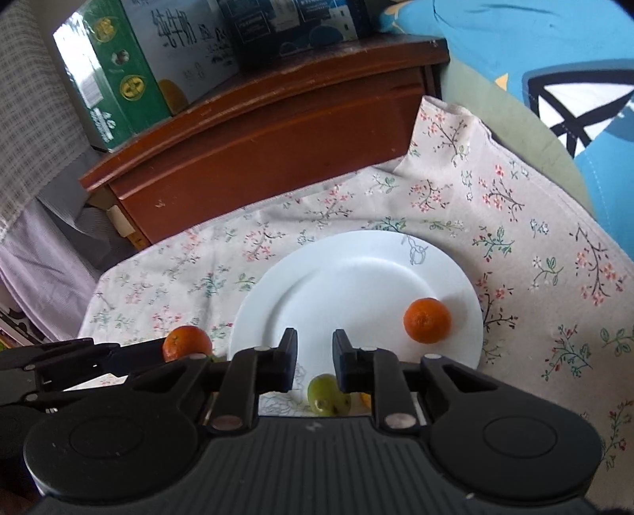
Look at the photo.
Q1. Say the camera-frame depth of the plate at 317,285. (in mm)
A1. 272 mm

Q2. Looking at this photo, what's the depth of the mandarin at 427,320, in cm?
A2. 18.8 cm

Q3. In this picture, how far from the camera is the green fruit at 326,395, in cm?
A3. 17.3 cm

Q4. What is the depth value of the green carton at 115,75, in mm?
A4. 221 mm

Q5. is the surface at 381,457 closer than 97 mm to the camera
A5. yes

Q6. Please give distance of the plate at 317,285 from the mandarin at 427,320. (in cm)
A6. 11.3 cm

